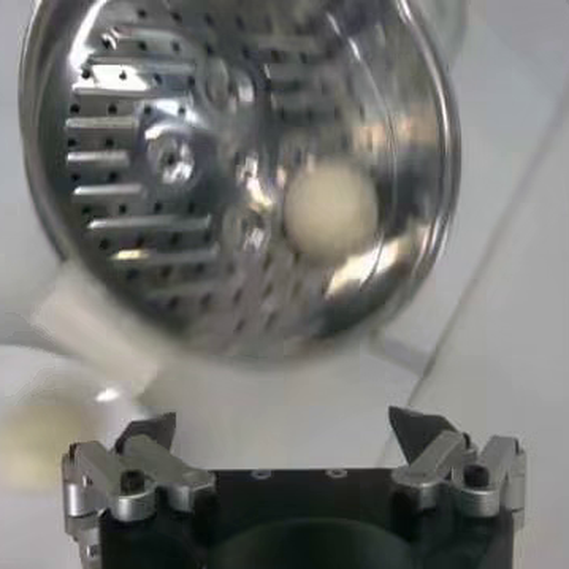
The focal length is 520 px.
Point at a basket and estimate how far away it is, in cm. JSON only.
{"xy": [229, 176], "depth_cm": 39.3}
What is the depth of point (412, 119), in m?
0.409
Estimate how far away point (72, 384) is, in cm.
47.1
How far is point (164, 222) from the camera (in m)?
0.375
